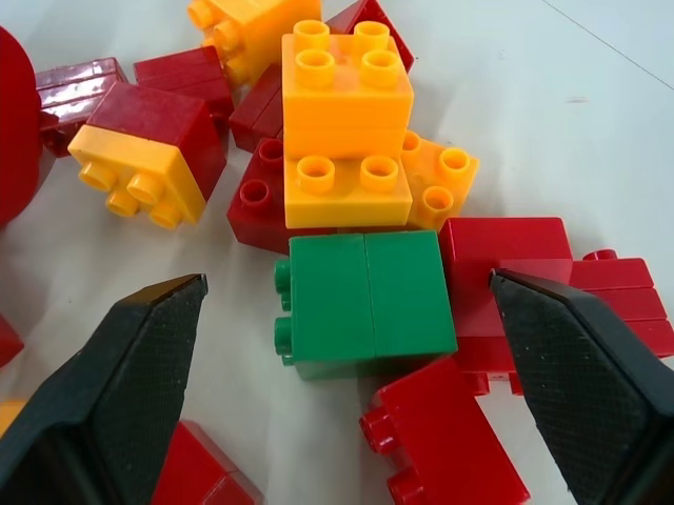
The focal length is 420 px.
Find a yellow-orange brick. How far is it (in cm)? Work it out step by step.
Pixel: (440, 173)
Opposite edges: (416, 225), (443, 146)
Size in the image = sqrt((443 - 416)^2 + (225 - 146)^2) = 83 px
Actual size: about 2.5 cm
Distance from the camera = focal length * actual size / size in the image = 420 * 2.5 / 83 = 12.7 cm
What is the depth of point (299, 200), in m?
0.103
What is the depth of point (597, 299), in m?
0.074
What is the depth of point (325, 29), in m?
0.112
